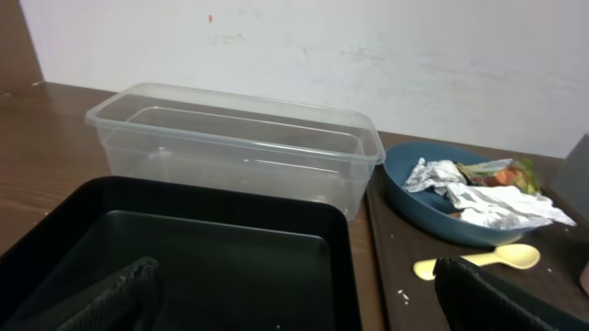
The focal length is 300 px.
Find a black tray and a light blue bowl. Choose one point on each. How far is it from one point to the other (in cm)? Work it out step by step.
Black tray: pixel (250, 251), depth ≈ 30.5 cm
Light blue bowl: pixel (426, 208), depth ≈ 33.3 cm
Gap in the image plane ≈ 19.6 cm
Depth gap = 33.3 − 30.5 = 2.8 cm
Total distance = √(gap in the image plane² + depth gap²) = √(19.6² + 2.8²) = 19.8 cm
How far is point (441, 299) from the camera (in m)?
0.094
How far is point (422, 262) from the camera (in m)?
0.312
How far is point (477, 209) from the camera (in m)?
0.352
